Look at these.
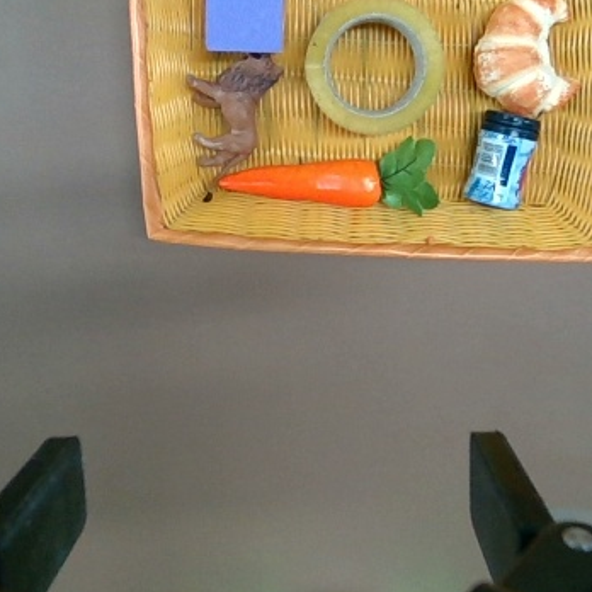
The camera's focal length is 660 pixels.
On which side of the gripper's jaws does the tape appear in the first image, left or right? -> Right.
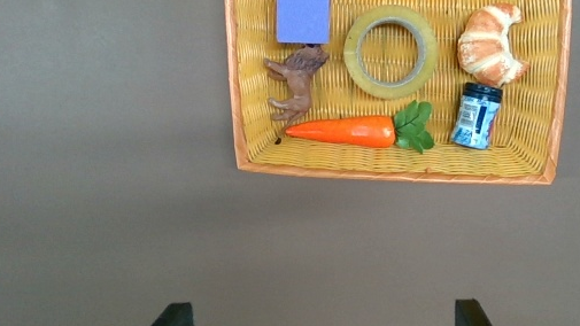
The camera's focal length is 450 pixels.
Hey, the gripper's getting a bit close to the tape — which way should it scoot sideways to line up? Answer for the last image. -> Right.
